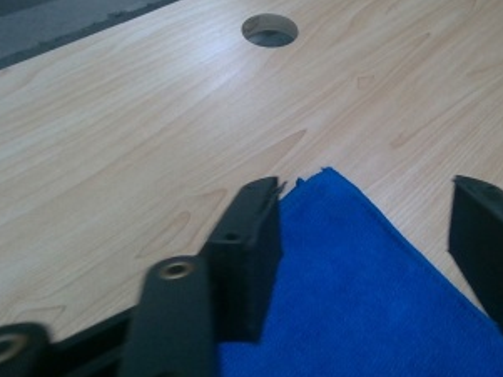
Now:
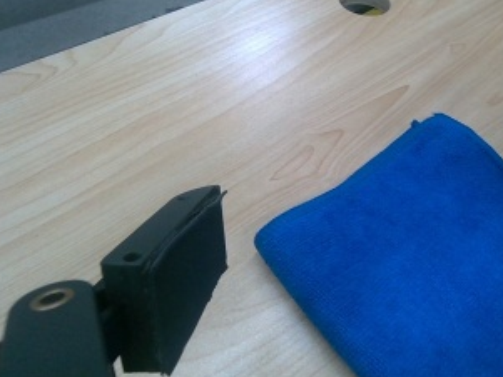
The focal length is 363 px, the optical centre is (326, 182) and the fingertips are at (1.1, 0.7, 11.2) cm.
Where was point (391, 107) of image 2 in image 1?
[284, 157]
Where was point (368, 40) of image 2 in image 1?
[268, 77]
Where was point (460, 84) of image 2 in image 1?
[363, 124]
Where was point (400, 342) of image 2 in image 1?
out of view
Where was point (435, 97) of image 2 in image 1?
[334, 141]
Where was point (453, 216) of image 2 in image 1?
[334, 289]
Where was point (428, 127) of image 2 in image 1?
[312, 186]
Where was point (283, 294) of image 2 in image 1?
out of view
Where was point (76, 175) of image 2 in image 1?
out of view
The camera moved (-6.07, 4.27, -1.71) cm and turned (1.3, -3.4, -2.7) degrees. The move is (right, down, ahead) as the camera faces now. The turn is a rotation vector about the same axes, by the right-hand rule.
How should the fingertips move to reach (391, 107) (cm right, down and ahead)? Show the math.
In image 1: (284, 157)
Lens distortion: small
Corrected for the turn = (284, 157) rotated by (-1.3, 3.4, 2.7) degrees = (307, 164)
Disparity in x = 307 − 391 = -84 px
Pixels from centre = 307 − 326 = -19 px
Depth = (focal length × move right − pixels from centre × move ahead) / disparity = (363 × (-6.07) − (-19) × (-1.71)) / (-84) = (-2203.41 − 32.49) / (-84) = -2235.9 / (-84) = 26.6 cm
Right of the camera = (x − centre x) × depth / focal length = (391 − 326) × 26.6 / 363 = 4.8 cm
Down from the camera = (y − centre y) × depth / focal length = (107 − 182) × 26.6 / 363 = -5.5 cm
From the fingertips = (right, down, depth) − fingertips = (4.8, -5.5, 26.6) − (1.1, 0.7, 11.2) = (3.7, -6.2, 15.4) cm
Between the fingers? no
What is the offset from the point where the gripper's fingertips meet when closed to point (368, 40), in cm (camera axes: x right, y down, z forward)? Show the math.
In image 1: (268, 77)
Lens distortion: small
Corrected for the turn = (268, 77) rotated by (-1.3, 3.4, 2.7) degrees = (295, 85)
Disparity in x = 295 − 368 = -73 px
Pixels from centre = 295 − 326 = -31 px
Depth = (focal length × move right − pixels from centre × move ahead) / disparity = (363 × (-6.07) − (-31) × (-1.71)) / (-73) = (-2203.41 − 53.01) / (-73) = -2256.42 / (-73) = 30.9 cm
Right of the camera = (x − centre x) × depth / focal length = (368 − 326) × 30.9 / 363 = 3.6 cm
Down from the camera = (y − centre y) × depth / focal length = (40 − 182) × 30.9 / 363 = -12.1 cm
From the fingertips = (right, down, depth) − fingertips = (3.6, -12.1, 30.9) − (1.1, 0.7, 11.2) = (2.5, -12.8, 19.7) cm
Between the fingers? no
